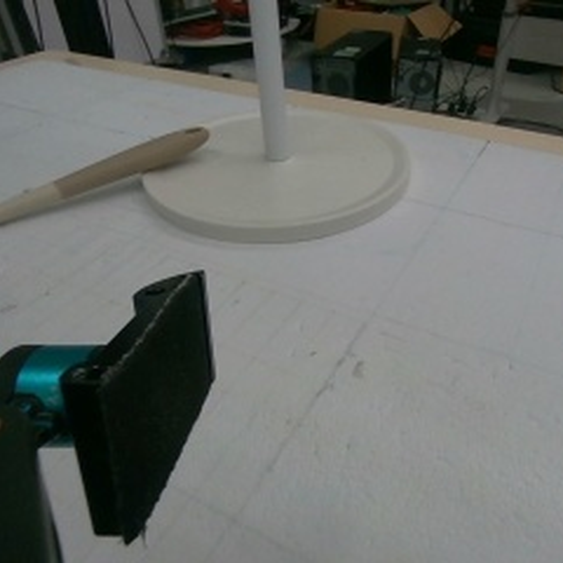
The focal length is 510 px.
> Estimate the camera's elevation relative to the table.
189 mm
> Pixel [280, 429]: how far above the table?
0 mm
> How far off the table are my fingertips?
114 mm
